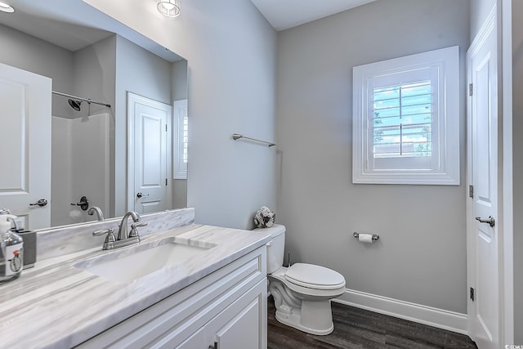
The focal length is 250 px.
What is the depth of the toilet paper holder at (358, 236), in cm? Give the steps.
Opposite edges: (353, 235), (379, 238)
Actual span ~ 23.0 cm
Apparent span = sqrt((379 - 353)**2 + (238 - 235)**2) = 26 px
Distance = focal length * actual span / apparent span = 250 * 23.0 / 26 = 221.2 cm
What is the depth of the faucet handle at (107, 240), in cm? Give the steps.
Opposite edges: (92, 235), (115, 235)
Actual span ~ 9.3 cm
Apparent span = 115 - 92 = 23 px
Distance = focal length * actual span / apparent span = 250 * 9.3 / 23 = 101.1 cm
